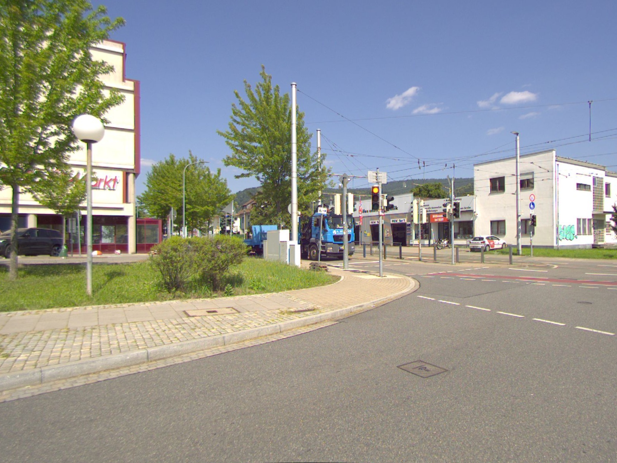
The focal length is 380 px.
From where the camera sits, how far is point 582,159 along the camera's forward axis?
3760cm

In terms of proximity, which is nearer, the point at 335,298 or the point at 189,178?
the point at 335,298

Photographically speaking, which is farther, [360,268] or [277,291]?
[360,268]

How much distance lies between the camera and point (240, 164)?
24.0 meters

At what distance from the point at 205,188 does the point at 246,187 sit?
11.7 metres

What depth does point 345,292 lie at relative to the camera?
879 centimetres

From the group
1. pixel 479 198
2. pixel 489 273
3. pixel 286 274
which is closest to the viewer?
pixel 286 274

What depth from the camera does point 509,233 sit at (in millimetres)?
37555

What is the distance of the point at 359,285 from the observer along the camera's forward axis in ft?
33.8

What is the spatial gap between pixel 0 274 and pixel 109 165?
92.8 ft

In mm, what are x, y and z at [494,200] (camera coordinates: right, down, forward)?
(19167, -3106, 38986)

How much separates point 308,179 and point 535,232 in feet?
80.2

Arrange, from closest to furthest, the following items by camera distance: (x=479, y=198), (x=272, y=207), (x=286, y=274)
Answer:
(x=286, y=274)
(x=272, y=207)
(x=479, y=198)

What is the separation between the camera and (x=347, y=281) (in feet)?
36.6

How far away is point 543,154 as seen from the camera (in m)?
34.8

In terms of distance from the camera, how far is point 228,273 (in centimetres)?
1018

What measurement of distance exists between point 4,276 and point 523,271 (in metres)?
17.3

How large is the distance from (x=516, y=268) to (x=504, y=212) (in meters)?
24.2

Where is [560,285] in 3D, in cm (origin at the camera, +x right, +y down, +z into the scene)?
(754, 156, 1128)

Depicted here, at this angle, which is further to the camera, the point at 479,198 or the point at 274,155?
the point at 479,198

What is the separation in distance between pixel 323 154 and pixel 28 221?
83.6ft

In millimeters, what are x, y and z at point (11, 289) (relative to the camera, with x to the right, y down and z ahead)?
(-5966, 1117, 7678)

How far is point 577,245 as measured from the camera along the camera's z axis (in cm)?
3177
